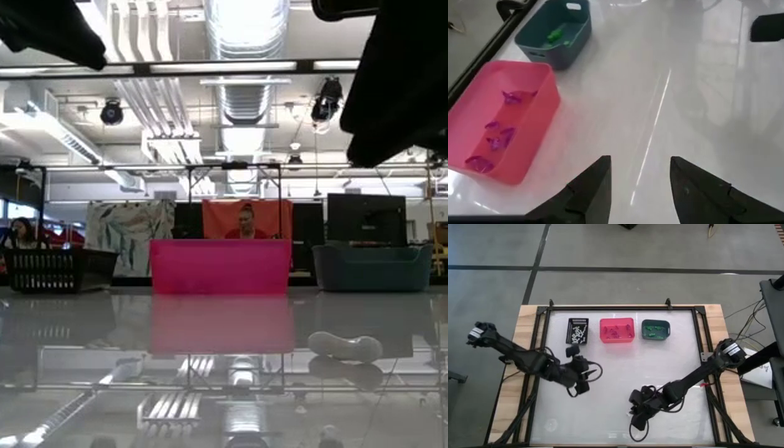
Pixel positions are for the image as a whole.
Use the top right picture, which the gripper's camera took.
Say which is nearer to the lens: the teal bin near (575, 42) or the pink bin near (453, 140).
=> pink bin
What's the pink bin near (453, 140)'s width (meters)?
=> 0.137
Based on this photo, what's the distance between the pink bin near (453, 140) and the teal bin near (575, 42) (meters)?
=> 0.257
